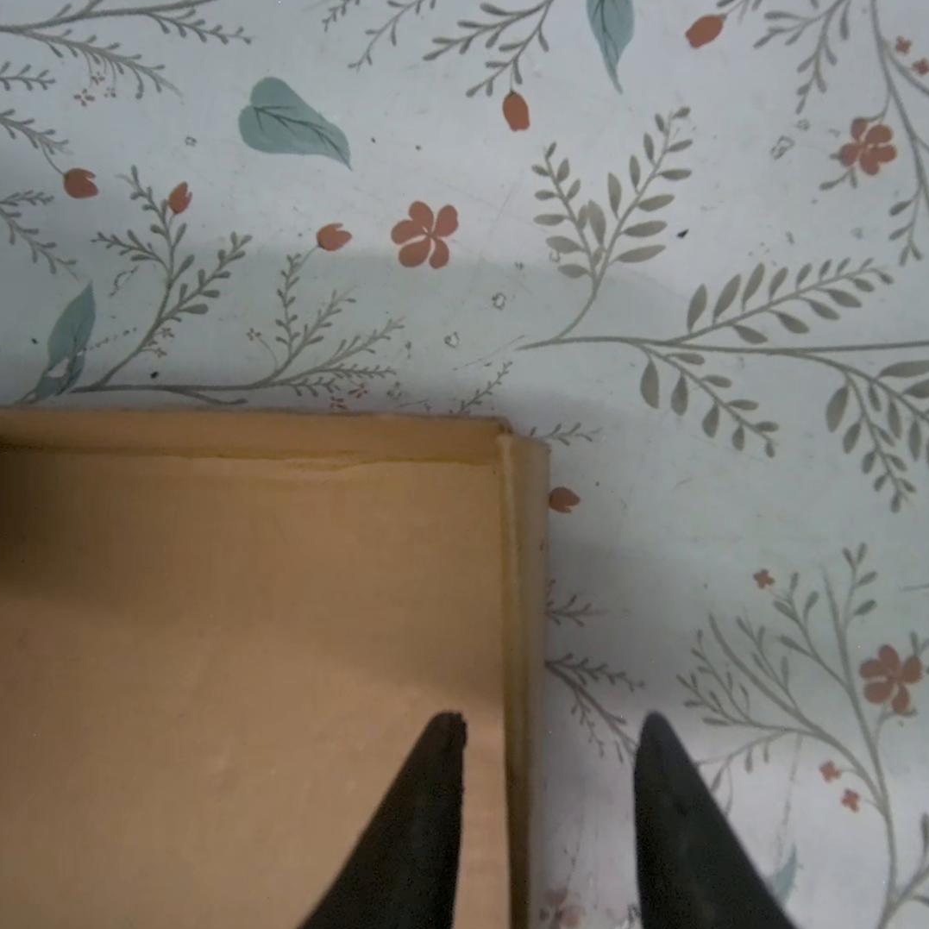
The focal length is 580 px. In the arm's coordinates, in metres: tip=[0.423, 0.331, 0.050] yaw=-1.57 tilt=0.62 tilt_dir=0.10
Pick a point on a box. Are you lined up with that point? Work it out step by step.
Box: at (162, 630)
Spot straight below the gripper: (542, 745)
Offset right in the picture ≈ -0.092 m
Offset up in the picture ≈ 0.010 m
Picture right, in the arm's axes = (cos(yaw), sin(yaw)) = (cos(-1.57), sin(-1.57)) = (0.001, -1.000)
Picture up, in the arm's axes = (-sin(yaw), cos(yaw)) = (1.000, 0.001)
Move = offset right × picture right + offset up × picture up = -0.092 × (0.001, -1.000) + 0.010 × (1.000, 0.001) = (0.010, 0.092) m
Target = tip + move = (0.423, 0.331) + (0.010, 0.092) = (0.433, 0.423) m
Distance to move = √(0.010² + 0.092²) = 0.093 m
Lined up (within 0.02 m)? 0.093 ≥ 0.02, so no
